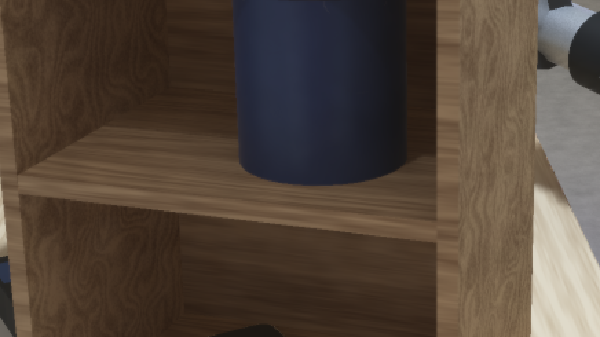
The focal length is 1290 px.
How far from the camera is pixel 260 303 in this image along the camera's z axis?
2.784ft

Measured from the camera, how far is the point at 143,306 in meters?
0.82

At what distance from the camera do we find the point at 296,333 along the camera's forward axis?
838mm

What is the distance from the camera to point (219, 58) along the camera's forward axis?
2.631ft

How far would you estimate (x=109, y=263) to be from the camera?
2.529 feet

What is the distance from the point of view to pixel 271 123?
639 mm

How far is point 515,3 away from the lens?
66.0 cm

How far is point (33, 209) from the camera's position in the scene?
689mm

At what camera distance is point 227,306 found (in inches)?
33.81
